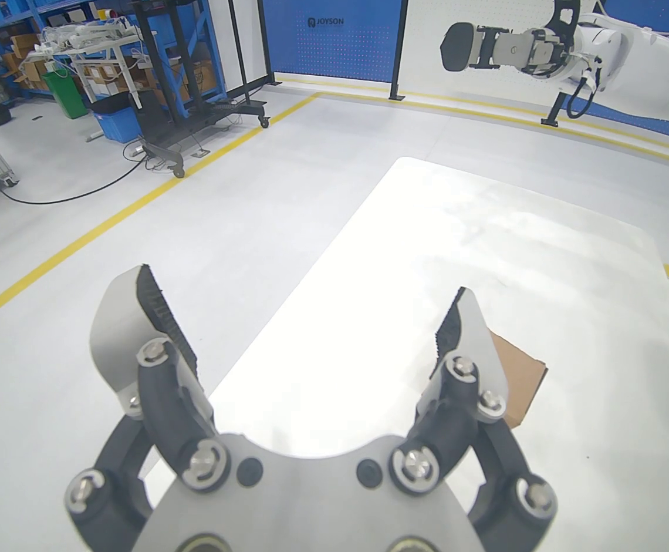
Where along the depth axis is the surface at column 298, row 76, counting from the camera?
approx. 10.6 ft
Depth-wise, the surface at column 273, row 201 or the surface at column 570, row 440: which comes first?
the surface at column 570, row 440
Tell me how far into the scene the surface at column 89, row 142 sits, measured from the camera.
approx. 7.5 ft
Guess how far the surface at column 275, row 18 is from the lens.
approx. 9.4 ft
